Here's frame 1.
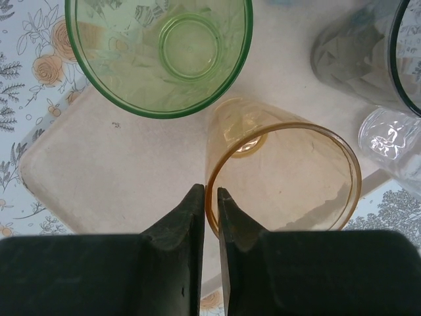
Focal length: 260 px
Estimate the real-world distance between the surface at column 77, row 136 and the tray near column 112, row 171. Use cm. 5.3 cm
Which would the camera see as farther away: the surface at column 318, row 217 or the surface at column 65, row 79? the surface at column 65, row 79
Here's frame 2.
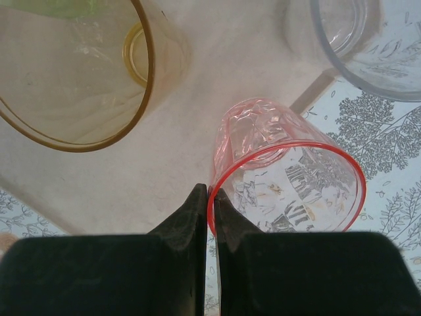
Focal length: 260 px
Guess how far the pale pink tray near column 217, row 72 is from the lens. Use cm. 23.1 cm
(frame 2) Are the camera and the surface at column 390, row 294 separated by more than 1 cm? yep
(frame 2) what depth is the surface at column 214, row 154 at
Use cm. 25.2 cm
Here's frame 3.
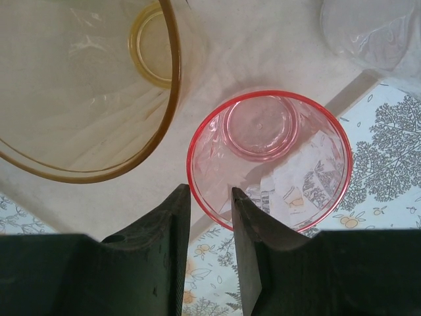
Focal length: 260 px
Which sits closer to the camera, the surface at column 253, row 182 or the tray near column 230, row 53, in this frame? the tray near column 230, row 53
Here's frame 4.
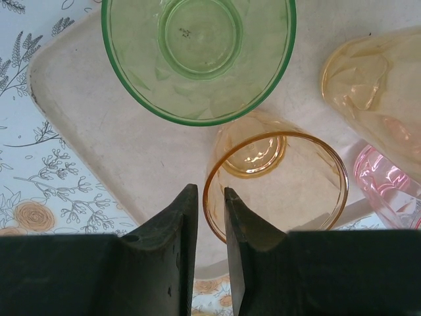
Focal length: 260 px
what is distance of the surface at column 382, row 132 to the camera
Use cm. 12.6 cm
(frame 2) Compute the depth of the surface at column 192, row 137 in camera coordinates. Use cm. 25.6 cm
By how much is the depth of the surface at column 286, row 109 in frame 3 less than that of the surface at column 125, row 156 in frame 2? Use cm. 6.9 cm
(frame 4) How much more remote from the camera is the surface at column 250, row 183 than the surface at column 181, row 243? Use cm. 16.8 cm
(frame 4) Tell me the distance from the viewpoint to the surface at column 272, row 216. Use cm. 26.4 cm
